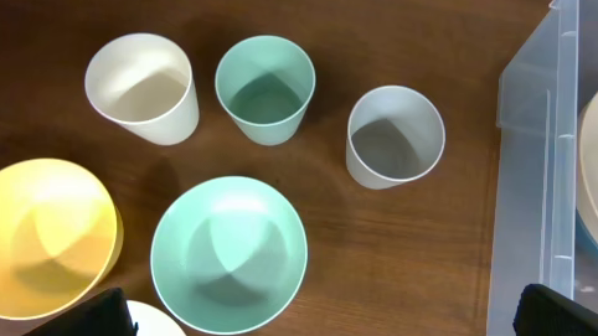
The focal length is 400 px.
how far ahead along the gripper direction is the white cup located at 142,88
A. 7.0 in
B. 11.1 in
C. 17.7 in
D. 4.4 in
B

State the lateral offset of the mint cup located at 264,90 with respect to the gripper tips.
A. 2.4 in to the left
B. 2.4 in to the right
A

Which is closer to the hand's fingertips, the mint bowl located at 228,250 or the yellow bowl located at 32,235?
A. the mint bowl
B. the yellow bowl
A

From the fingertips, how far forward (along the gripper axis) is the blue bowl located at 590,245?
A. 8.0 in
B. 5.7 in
A

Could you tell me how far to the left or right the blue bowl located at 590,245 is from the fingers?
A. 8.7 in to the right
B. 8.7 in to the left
A

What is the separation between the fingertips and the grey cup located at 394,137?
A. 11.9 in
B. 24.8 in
A

